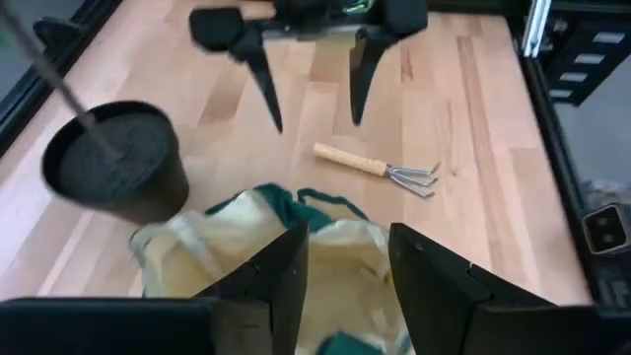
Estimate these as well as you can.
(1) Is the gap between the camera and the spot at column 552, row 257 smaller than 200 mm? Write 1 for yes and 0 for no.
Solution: 0
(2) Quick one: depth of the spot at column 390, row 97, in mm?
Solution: 475 mm, roughly.
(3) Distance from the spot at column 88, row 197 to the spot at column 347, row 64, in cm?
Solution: That's roughly 39.5 cm.
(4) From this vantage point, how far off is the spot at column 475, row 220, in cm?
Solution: 37.4 cm, roughly.
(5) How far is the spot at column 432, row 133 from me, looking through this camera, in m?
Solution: About 0.439 m from the camera.
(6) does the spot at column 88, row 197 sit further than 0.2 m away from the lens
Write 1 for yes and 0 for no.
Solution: 1
